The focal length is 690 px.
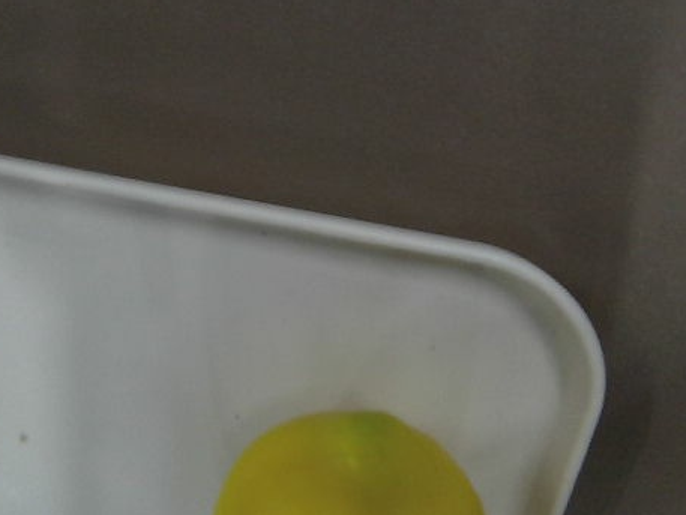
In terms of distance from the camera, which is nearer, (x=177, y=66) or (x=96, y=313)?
(x=177, y=66)

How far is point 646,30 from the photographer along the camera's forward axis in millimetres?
145

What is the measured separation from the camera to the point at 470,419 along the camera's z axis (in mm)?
179

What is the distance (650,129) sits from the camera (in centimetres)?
15.1

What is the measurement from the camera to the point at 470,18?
148mm

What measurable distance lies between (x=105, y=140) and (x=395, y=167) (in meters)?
0.071

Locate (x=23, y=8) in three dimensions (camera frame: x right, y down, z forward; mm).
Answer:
(-75, -58, 159)

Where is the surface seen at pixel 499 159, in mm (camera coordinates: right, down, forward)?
(34, -22, 157)

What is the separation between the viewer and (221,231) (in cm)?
17.1

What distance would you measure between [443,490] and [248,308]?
0.212 ft

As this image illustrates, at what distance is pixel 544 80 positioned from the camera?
15.0cm

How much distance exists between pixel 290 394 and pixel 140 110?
82 millimetres

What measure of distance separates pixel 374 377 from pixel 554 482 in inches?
1.98

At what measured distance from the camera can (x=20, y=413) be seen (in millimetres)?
200

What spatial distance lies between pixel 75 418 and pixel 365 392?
0.284 ft

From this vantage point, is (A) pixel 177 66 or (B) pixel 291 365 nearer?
(A) pixel 177 66

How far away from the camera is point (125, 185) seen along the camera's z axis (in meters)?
0.163

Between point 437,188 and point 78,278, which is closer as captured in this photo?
point 437,188

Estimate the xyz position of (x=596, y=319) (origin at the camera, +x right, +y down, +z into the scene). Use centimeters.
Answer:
(5.9, 1.5, 16.7)

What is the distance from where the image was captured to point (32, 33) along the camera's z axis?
0.161 meters

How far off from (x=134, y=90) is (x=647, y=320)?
131mm
